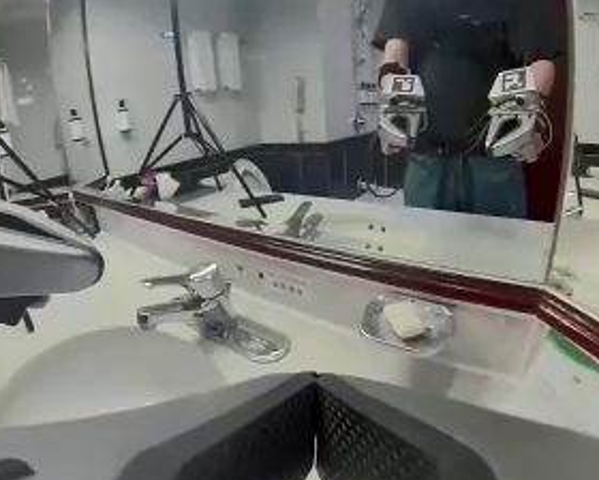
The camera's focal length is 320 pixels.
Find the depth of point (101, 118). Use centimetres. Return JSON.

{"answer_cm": 140.8}

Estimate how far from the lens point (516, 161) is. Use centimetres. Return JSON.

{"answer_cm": 81.6}

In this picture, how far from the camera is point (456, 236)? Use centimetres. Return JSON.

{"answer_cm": 75.4}

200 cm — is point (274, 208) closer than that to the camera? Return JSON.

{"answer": true}

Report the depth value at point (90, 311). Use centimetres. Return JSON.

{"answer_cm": 59.5}

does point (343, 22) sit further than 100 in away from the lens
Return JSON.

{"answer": false}

